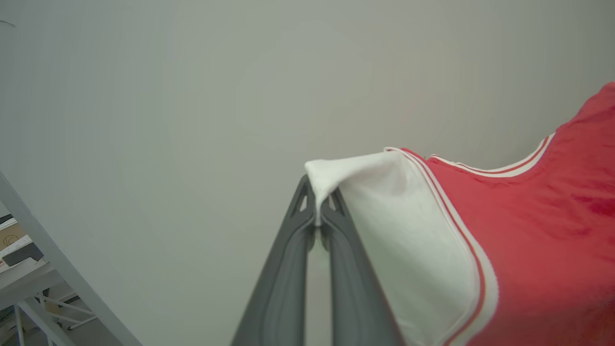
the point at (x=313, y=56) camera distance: 326 mm.
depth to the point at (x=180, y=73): 309 mm.
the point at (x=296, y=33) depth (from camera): 319 mm.
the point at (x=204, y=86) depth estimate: 317 mm.
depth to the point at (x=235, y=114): 331 mm.
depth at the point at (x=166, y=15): 291 mm.
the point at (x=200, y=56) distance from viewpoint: 308 mm.
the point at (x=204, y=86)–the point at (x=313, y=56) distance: 156 mm.
